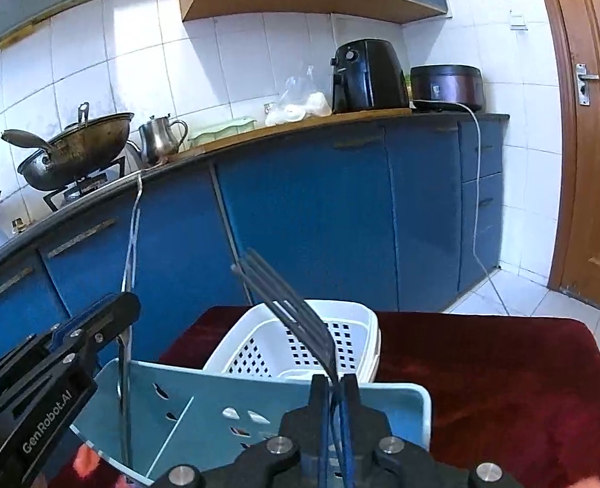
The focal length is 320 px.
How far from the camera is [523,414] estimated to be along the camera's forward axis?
0.196 meters

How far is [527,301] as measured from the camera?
111.7cm

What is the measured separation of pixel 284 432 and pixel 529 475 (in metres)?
0.221

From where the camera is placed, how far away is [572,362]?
8.85 inches

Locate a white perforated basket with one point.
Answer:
(361, 322)

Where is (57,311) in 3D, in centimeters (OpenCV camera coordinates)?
(-48.0, 10.2, 47.8)

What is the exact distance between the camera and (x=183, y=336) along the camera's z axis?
441 mm

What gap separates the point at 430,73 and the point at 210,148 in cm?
99.8

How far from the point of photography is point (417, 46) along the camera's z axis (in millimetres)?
1340

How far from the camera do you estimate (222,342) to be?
26.2 cm

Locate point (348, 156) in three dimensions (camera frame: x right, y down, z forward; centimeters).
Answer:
(11.4, -22.1, 76.1)

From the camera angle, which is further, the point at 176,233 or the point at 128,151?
the point at 128,151

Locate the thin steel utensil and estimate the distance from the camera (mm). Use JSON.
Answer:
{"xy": [126, 389], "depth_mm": 166}

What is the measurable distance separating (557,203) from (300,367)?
1.349m

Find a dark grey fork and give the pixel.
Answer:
(289, 307)

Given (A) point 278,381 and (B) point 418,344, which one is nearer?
(A) point 278,381

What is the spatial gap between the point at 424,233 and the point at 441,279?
24.3 cm

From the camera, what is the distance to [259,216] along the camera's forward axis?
0.678 m

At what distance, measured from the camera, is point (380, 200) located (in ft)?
2.797

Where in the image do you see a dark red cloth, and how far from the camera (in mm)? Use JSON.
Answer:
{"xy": [511, 384], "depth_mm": 230}

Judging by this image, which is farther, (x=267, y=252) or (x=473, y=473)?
(x=267, y=252)
